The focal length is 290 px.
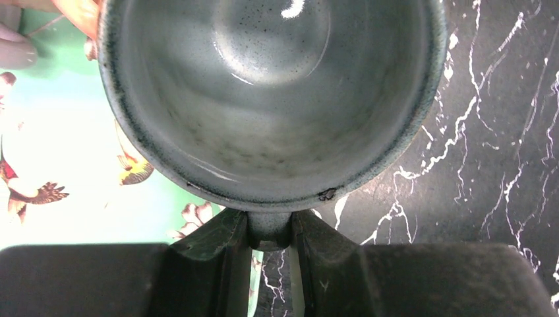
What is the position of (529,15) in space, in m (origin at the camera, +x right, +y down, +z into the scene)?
(0.178, -0.102, 0.197)

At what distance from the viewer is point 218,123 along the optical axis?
113mm

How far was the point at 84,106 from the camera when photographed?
0.710 ft

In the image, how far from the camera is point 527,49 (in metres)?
0.202

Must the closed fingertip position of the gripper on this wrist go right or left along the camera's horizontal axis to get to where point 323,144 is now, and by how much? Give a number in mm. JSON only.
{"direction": "right", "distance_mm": 21}

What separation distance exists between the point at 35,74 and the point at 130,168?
0.319 ft

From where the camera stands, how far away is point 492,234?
0.236 metres

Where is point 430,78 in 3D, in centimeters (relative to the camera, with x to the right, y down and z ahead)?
(4.5, -2.4, 8.1)

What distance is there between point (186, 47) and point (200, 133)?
0.117 ft

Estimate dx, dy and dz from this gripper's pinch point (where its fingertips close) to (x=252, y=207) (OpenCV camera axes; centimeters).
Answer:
(-0.5, -0.3, -5.6)

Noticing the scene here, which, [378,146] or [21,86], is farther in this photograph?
[21,86]

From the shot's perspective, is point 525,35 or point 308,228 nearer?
point 308,228

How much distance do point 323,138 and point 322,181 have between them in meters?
0.022

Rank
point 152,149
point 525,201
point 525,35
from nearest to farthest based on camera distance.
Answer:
point 152,149
point 525,35
point 525,201

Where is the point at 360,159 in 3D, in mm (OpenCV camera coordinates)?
(28, -1, 94)

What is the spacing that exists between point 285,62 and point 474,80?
16.3cm

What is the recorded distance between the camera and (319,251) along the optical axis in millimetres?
71

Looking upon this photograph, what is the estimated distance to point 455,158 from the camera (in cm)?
22.2

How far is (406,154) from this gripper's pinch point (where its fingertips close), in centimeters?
13.1

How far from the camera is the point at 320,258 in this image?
0.062 metres

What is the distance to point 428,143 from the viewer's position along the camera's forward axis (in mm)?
220

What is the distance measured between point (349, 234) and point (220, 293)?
0.191 metres

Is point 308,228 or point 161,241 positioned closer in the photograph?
point 308,228

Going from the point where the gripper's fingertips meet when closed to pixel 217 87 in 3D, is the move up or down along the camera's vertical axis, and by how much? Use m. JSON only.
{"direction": "up", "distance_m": 0.049}

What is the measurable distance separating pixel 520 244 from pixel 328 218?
0.164 m

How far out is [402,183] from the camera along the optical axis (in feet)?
0.749

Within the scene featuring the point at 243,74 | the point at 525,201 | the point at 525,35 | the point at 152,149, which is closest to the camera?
the point at 152,149
